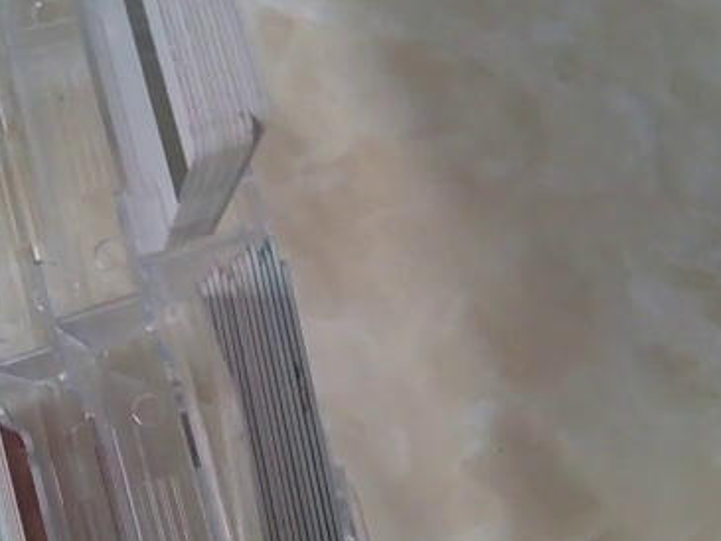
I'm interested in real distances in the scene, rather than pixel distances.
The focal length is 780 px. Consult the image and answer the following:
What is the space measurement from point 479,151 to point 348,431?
86mm

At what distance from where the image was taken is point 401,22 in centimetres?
23.1

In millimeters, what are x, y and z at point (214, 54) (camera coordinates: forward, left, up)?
(100, 19, 27)

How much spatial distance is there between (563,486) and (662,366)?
4.1cm

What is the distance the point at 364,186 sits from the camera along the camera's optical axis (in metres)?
0.222

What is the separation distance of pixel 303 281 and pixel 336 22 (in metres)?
0.076

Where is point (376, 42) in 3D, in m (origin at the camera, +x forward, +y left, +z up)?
(0.230, -0.004, 0.065)

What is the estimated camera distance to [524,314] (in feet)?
0.700

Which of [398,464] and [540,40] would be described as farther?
[540,40]

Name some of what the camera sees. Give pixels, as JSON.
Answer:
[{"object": "tray wall", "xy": [60, 348]}]

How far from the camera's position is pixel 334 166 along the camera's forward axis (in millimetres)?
224

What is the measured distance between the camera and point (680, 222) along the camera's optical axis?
8.51 inches

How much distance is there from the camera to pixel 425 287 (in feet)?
0.709

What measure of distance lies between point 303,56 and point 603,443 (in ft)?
0.449

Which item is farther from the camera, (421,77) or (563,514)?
(421,77)

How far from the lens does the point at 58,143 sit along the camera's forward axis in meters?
0.224

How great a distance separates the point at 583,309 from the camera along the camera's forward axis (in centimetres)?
21.3
